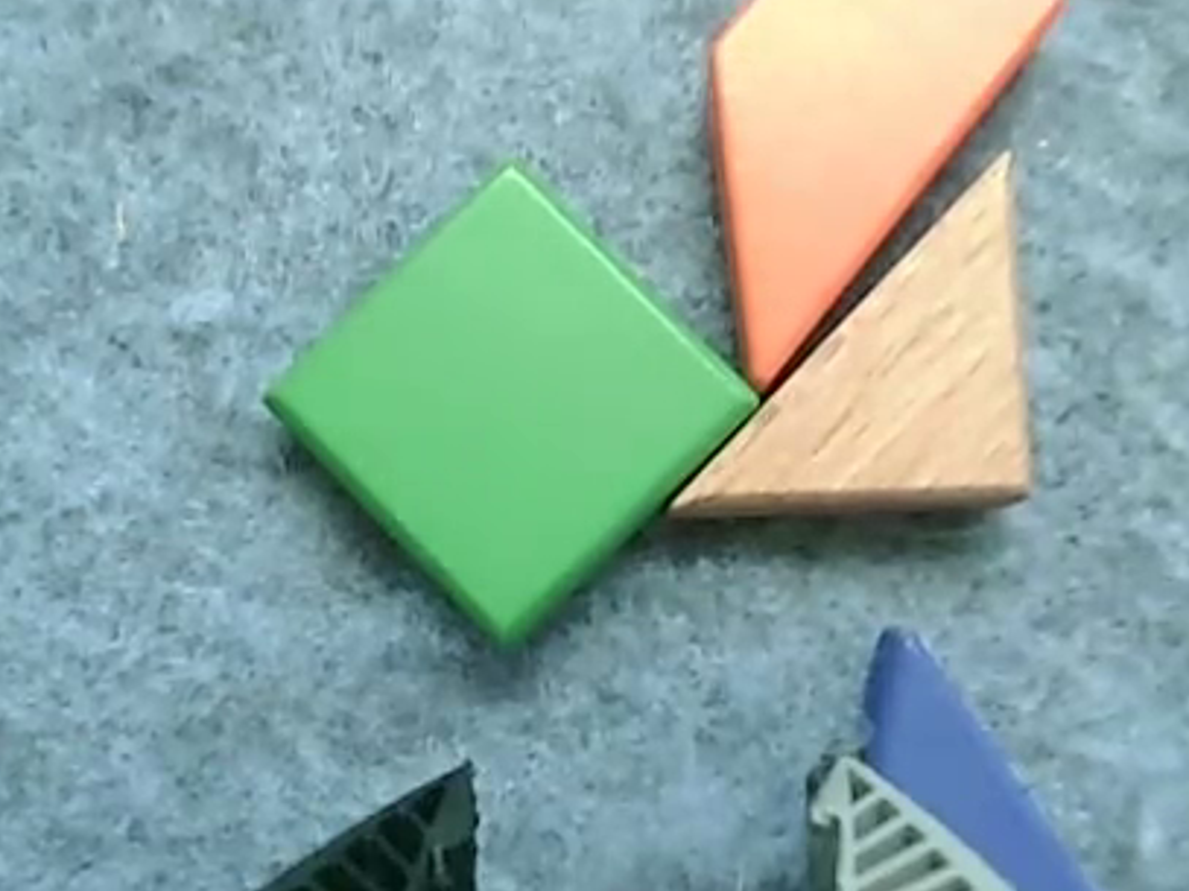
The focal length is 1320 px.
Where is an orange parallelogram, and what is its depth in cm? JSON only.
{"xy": [898, 21], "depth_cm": 13.0}
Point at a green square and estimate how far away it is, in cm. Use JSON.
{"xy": [509, 401], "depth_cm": 12.8}
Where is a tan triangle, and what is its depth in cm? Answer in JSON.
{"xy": [904, 416], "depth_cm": 12.7}
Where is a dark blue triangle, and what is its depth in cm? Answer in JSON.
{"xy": [930, 746], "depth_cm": 12.4}
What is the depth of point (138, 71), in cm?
14.2
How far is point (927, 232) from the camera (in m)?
0.14
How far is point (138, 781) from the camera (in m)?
0.14
